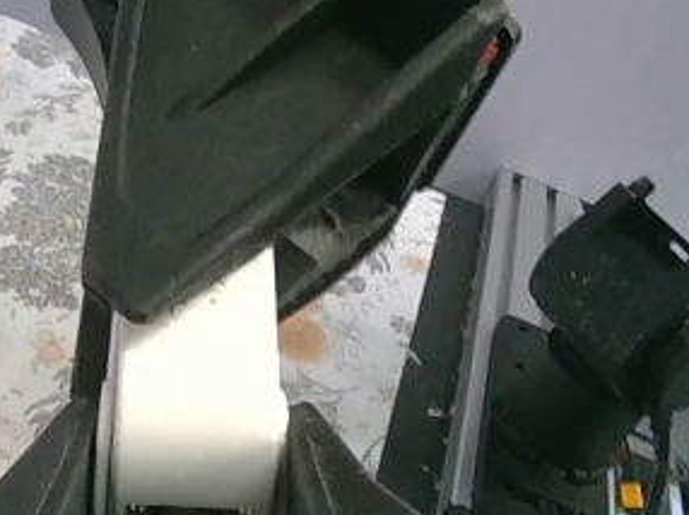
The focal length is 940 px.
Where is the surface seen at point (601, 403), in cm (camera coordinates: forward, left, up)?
(47.8, -12.4, -7.2)

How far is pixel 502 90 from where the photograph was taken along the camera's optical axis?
2.530 feet

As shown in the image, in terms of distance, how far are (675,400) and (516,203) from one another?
33.6cm

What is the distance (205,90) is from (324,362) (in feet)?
1.311

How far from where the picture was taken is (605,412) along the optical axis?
1.573 ft

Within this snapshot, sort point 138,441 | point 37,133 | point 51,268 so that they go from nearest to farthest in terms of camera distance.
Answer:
point 138,441 < point 51,268 < point 37,133

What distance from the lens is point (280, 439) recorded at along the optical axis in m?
0.122

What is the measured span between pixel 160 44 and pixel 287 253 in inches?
2.30

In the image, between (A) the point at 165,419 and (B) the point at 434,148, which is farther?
(B) the point at 434,148

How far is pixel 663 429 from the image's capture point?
1.468 ft

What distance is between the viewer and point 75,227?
545mm

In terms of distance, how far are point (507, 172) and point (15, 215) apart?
41.8 cm

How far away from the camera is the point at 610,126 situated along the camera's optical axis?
770 mm

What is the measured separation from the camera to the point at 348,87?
150mm

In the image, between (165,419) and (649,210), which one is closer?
(165,419)

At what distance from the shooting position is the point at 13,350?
45.2cm

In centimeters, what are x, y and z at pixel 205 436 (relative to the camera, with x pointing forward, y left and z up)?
(11.9, 1.8, -2.3)

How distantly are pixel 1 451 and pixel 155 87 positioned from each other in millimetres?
311

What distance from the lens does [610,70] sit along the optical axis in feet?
2.454

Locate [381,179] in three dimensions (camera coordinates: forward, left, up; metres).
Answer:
(0.198, -0.007, 0.016)

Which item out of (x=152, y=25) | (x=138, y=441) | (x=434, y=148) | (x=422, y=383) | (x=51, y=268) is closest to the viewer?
(x=138, y=441)

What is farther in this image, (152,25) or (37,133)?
(37,133)

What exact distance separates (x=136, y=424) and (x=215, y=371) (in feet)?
0.042
